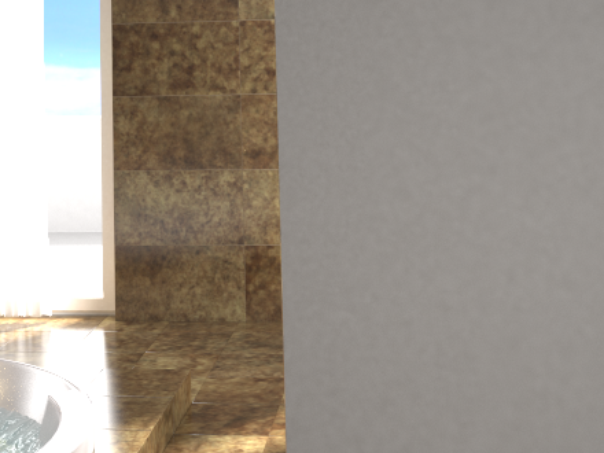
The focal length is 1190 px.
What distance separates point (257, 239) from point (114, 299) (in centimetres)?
80

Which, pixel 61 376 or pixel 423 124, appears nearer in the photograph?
pixel 423 124

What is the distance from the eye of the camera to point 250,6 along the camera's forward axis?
571cm

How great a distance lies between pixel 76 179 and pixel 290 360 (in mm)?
6794

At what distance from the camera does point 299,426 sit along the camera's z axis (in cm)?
202

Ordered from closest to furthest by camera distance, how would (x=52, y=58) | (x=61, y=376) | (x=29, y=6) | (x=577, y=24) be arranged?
1. (x=577, y=24)
2. (x=61, y=376)
3. (x=29, y=6)
4. (x=52, y=58)

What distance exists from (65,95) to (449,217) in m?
19.4

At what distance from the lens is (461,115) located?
191cm

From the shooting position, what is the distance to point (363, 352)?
1987 mm

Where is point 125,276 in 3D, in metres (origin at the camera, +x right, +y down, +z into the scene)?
(-0.85, 0.23, 5.99)

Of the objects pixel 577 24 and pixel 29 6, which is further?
pixel 29 6

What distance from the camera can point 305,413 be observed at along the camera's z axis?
2011mm

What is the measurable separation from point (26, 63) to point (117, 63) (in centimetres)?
45

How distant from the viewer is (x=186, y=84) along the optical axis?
5.80 metres

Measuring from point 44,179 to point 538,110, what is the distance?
14.3 ft

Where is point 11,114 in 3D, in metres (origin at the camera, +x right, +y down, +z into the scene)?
(-1.43, -0.54, 5.89)

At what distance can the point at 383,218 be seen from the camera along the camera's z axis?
6.39 ft

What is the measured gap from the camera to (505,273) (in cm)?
194

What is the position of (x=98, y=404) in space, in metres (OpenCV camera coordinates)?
(-0.70, 0.59, 4.38)

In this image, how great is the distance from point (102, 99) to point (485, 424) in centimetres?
427

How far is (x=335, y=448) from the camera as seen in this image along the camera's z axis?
79.3 inches

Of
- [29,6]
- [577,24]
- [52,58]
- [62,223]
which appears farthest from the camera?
[52,58]

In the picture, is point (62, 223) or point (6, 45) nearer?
point (6, 45)
